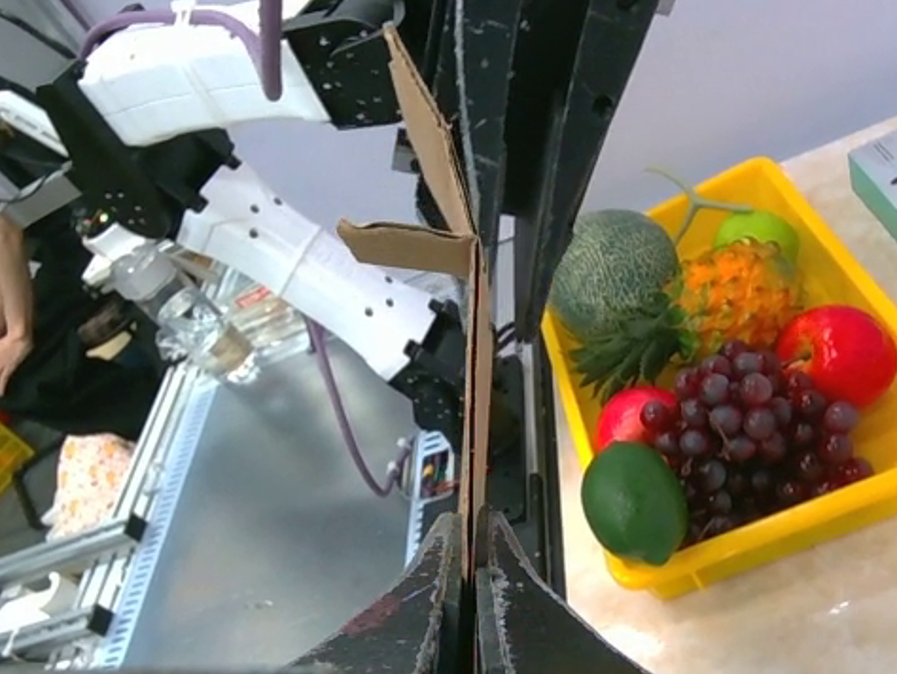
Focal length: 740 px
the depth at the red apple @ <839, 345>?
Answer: Approx. 492 millimetres.
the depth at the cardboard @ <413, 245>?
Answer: Approx. 163 millimetres.
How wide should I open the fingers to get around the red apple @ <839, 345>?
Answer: Approx. 76 millimetres.
